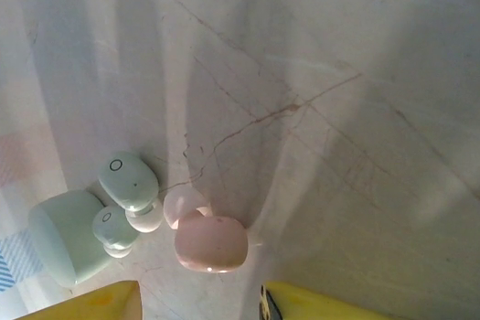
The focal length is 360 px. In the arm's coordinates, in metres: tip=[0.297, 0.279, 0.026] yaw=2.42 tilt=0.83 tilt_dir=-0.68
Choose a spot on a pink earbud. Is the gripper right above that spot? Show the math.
Pink earbud: at (210, 242)
Going straight down, the gripper lands at: (238, 270)
Offset right in the picture ≈ -0.001 m
Offset up in the picture ≈ 0.016 m
Picture right, in the arm's axes = (cos(yaw), sin(yaw)) = (cos(2.42), sin(2.42)) = (-0.751, 0.661)
Picture up, in the arm's axes = (-sin(yaw), cos(yaw)) = (-0.661, -0.751)
Move = offset right × picture right + offset up × picture up = -0.001 × (-0.751, 0.661) + 0.016 × (-0.661, -0.751) = (-0.010, -0.013) m
Target = tip + move = (0.297, 0.279) + (-0.010, -0.013) = (0.287, 0.266) m
Distance to move = √((-0.010)² + (-0.013)²) = 0.016 m
Lined up (within 0.02 m)? 0.016 < 0.02, so yes
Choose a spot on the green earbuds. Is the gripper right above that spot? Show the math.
Green earbuds: at (128, 181)
Going straight down, the gripper lands at: (238, 270)
Offset right in the picture ≈ -0.036 m
Offset up in the picture ≈ 0.019 m
Picture right, in the arm's axes = (cos(yaw), sin(yaw)) = (cos(2.42), sin(2.42)) = (-0.751, 0.661)
Picture up, in the arm's axes = (-sin(yaw), cos(yaw)) = (-0.661, -0.751)
Move = offset right × picture right + offset up × picture up = -0.036 × (-0.751, 0.661) + 0.019 × (-0.661, -0.751) = (0.014, -0.038) m
Target = tip + move = (0.297, 0.279) + (0.014, -0.038) = (0.311, 0.241) m
Distance to move = √(0.014² + (-0.038)²) = 0.040 m
Lined up (within 0.02 m)? 0.040 ≥ 0.02, so no
